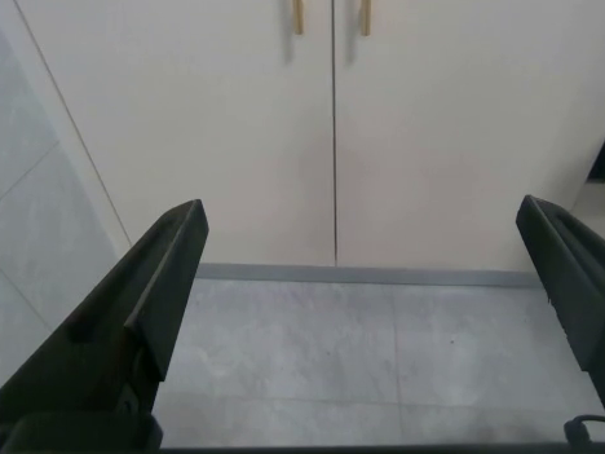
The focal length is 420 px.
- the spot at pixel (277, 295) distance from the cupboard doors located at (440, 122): 53 centimeters
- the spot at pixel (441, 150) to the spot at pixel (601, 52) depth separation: 13 centimeters
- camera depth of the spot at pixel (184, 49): 59 centimeters
